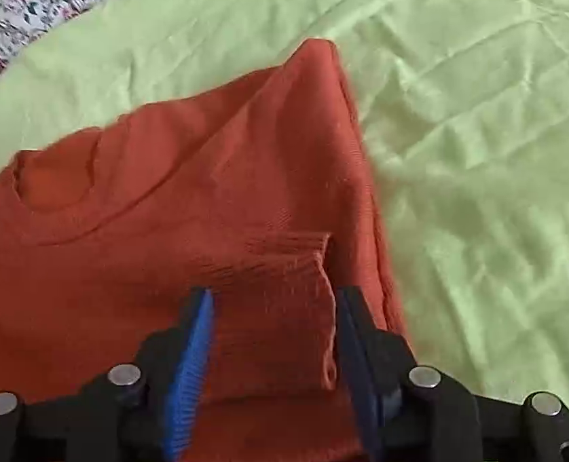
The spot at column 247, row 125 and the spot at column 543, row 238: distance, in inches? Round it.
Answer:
approximately 6 inches
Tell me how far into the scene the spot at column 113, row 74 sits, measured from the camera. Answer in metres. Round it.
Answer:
approximately 0.32 metres
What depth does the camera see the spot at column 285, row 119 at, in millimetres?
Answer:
approximately 206 millimetres
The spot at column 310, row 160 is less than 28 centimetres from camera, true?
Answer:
yep
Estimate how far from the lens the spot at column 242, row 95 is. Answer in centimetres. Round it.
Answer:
approximately 24 centimetres
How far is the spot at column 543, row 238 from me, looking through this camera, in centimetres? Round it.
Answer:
approximately 13 centimetres
